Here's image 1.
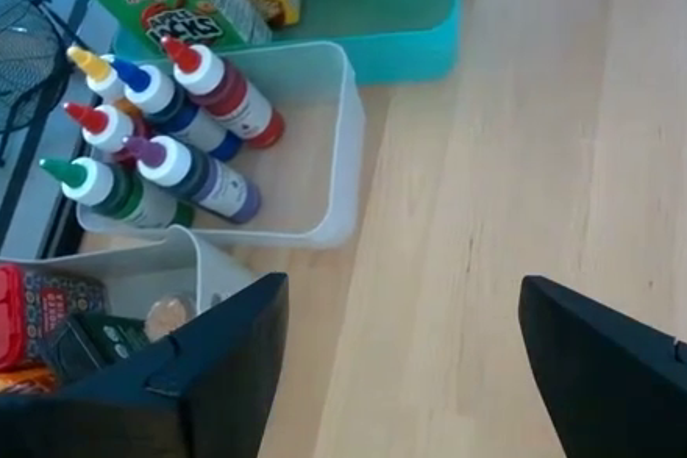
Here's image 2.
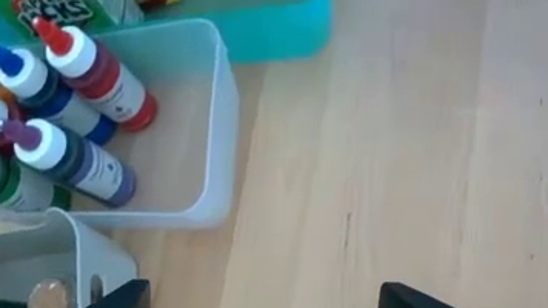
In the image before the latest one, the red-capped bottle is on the left.
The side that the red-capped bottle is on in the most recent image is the left.
